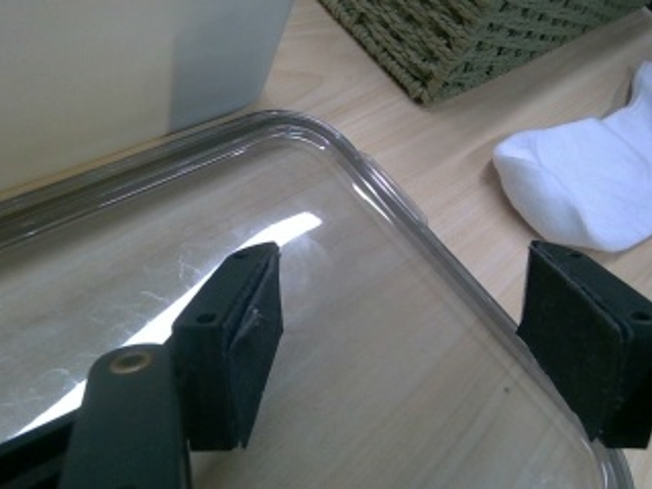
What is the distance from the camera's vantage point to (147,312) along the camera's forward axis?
5.29 inches

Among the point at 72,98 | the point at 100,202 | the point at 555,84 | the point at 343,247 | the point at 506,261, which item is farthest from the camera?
the point at 555,84

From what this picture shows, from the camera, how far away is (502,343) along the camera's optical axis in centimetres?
16.6

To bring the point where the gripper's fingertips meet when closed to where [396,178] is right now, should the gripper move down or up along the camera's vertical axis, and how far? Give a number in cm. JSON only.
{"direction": "up", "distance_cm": 3.7}

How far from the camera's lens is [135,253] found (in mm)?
142

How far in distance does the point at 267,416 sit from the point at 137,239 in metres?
0.068

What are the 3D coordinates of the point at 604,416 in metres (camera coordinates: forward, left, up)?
(0.065, -0.044, -0.027)

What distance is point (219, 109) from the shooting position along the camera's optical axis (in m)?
0.171

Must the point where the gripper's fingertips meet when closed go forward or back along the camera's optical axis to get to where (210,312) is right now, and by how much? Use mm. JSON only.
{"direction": "back", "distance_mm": 37}

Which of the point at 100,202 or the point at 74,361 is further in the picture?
the point at 100,202

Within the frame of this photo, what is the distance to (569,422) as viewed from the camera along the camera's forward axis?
0.158 m

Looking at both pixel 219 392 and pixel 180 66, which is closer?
pixel 219 392

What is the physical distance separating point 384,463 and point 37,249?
120 millimetres

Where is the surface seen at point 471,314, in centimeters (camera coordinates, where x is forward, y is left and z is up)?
(16.9, -5.7, -2.7)

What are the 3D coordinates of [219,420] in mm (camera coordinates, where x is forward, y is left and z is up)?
(72, 17, -28)

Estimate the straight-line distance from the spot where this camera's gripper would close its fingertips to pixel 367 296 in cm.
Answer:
4.8

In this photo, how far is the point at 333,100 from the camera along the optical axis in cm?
20.6

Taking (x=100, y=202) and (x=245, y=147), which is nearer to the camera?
(x=100, y=202)

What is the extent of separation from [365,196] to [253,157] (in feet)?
0.153

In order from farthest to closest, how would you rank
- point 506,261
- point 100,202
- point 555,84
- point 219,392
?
point 555,84 > point 506,261 > point 100,202 > point 219,392

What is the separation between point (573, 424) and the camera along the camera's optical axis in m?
0.158

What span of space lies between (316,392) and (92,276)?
0.246ft

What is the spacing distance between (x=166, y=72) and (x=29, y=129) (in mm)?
40

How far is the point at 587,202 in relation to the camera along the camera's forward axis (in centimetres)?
22.9

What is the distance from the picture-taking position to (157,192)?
154 millimetres

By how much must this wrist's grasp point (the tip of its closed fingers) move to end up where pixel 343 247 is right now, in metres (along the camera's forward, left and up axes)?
(0.054, 0.012, 0.006)

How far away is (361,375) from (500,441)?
2.12 inches
